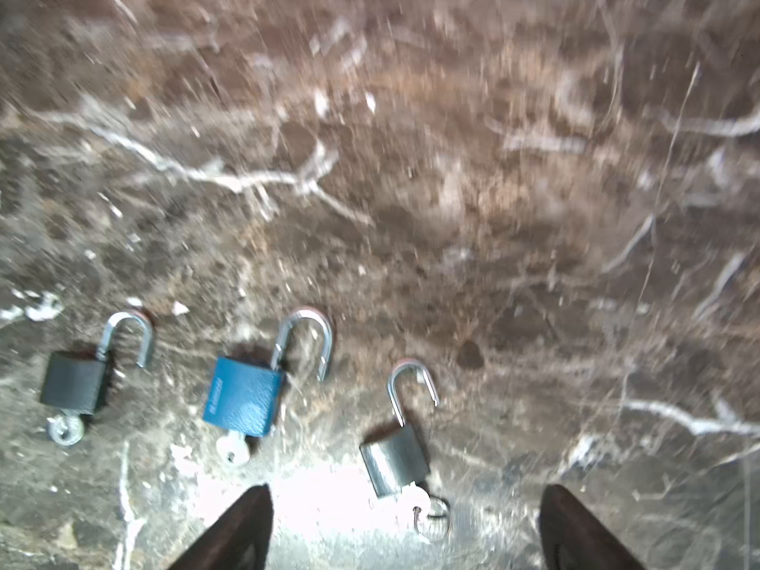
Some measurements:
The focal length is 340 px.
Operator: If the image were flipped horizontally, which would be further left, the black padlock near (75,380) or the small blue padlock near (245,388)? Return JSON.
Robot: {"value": "the small blue padlock"}
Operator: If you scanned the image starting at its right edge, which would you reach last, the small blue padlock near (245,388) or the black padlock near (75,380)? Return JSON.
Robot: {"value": "the black padlock"}
